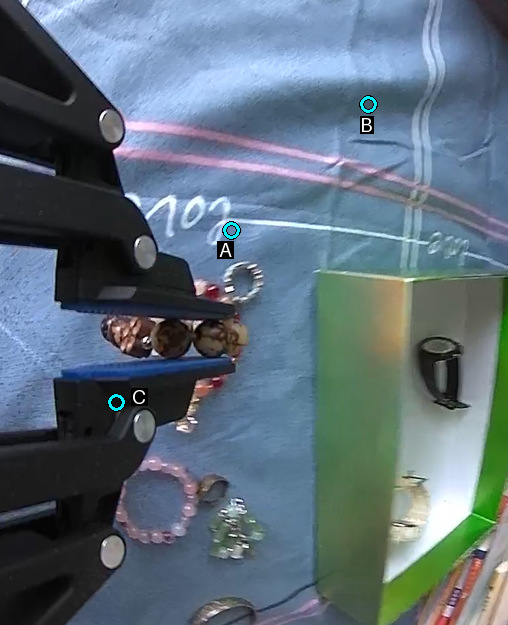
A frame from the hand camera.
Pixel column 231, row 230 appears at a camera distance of 0.221m.
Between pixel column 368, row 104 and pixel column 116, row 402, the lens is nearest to pixel column 116, row 402.
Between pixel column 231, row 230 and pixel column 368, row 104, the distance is 0.145m.
